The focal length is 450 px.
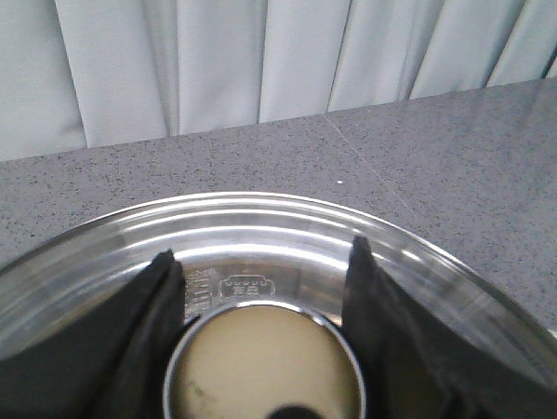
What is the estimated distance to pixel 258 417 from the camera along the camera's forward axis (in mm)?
89

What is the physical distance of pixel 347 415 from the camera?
0.302 ft

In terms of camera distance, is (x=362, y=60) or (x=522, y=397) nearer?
(x=522, y=397)

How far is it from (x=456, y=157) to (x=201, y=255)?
397 mm

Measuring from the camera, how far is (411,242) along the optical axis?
19.4cm

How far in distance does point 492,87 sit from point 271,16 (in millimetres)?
383

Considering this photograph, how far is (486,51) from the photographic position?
0.616 metres

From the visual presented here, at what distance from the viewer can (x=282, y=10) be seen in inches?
17.54

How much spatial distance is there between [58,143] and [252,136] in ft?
0.651

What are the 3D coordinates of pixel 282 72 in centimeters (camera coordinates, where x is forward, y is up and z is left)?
(49.7, 15.1, -0.4)

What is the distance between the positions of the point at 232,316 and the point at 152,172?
36.3cm

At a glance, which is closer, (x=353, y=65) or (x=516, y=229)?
(x=516, y=229)

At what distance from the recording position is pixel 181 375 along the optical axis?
9.5 cm

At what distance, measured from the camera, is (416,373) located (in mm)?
81

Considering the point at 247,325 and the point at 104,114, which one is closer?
the point at 247,325

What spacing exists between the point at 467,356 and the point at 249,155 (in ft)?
1.366

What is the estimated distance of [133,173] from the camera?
17.32 inches

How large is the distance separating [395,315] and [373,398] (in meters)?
0.020

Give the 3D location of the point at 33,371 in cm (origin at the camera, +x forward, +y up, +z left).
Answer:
(6.7, -2.3, 3.5)

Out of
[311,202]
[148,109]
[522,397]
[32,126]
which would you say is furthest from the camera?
[148,109]

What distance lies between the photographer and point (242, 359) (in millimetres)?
97

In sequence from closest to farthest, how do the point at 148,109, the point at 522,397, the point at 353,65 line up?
the point at 522,397 → the point at 148,109 → the point at 353,65

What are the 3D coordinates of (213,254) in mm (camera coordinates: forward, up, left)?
(208, -20, 30)
